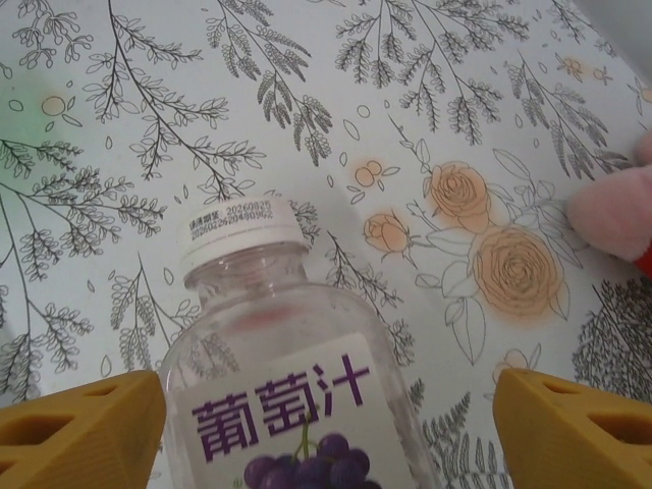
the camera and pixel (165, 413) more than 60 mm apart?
Yep
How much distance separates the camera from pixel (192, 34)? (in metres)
0.181 m
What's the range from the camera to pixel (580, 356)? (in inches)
6.4 in
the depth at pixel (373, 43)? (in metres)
0.192 m
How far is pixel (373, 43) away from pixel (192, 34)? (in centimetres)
8.4 cm
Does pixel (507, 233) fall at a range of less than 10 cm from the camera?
Nope
